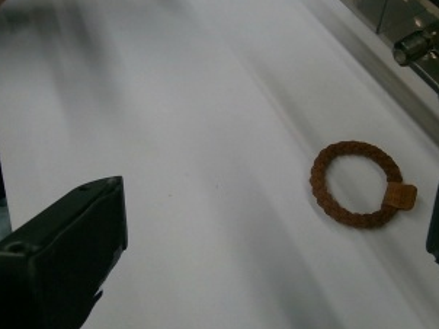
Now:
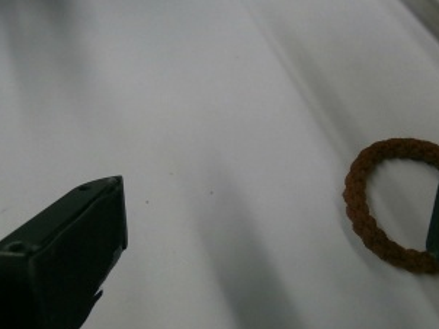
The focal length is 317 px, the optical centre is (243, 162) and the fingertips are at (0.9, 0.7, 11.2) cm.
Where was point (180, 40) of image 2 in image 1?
[186, 74]
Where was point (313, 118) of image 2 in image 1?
[286, 129]
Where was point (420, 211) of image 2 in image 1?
[361, 189]
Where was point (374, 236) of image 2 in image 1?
[330, 205]
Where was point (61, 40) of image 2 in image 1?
[94, 74]
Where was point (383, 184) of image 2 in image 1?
[336, 172]
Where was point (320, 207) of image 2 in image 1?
[293, 190]
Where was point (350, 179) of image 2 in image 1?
[314, 170]
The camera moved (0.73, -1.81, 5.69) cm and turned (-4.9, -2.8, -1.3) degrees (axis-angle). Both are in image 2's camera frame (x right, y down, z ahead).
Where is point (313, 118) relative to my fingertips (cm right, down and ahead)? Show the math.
In image 1: (286, 129)
Lens distortion: small
With the camera's turn undone = (286, 129) rotated by (4.9, 2.8, 1.3) degrees = (304, 102)
Parallax in y = 102 − 118 = -16 px
Pixels from centre = 102 − 162 = -60 px
Depth = (focal length × move down − pixels from centre × move ahead) ÷ parallax = (317 × (-1.81) − (-60) × 5.69) ÷ (-16) = (-573.77 − (-341.4)) ÷ (-16) = -232.37 ÷ (-16) = 14.5 cm
Right of the camera = (x − centre x) × depth ÷ focal length = (313 − 243) × 14.5 ÷ 317 = 3.2 cm
Down from the camera = (y − centre y) × depth ÷ focal length = (118 − 162) × 14.5 ÷ 317 = -2.0 cm
From the fingertips = (right, down, depth) − fingertips = (3.2, -2.0, 14.5) − (0.9, 0.7, 11.2) = (2.3, -2.7, 3.3) cm
Between the fingers? no
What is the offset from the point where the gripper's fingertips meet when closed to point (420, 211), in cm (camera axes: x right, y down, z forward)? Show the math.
In image 1: (361, 189)
Lens distortion: small
With the camera's turn undone = (361, 189) rotated by (4.9, 2.8, 1.3) degrees = (378, 165)
Parallax in y = 165 − 211 = -46 px
Pixels from centre = 165 − 162 = 3 px
Depth = (focal length × move down − pixels from centre × move ahead) ÷ parallax = (317 × (-1.81) − 3 × 5.69) ÷ (-46) = (-573.77 − 17.07) ÷ (-46) = -590.84 ÷ (-46) = 12.8 cm
Right of the camera = (x − centre x) × depth ÷ focal length = (420 − 243) × 12.8 ÷ 317 = 7.1 cm
Down from the camera = (y − centre y) × depth ÷ focal length = (211 − 162) × 12.8 ÷ 317 = 2.0 cm
From the fingertips = (right, down, depth) − fingertips = (7.1, 2.0, 12.8) − (0.9, 0.7, 11.2) = (6.2, 1.3, 1.6) cm
Between the fingers? no
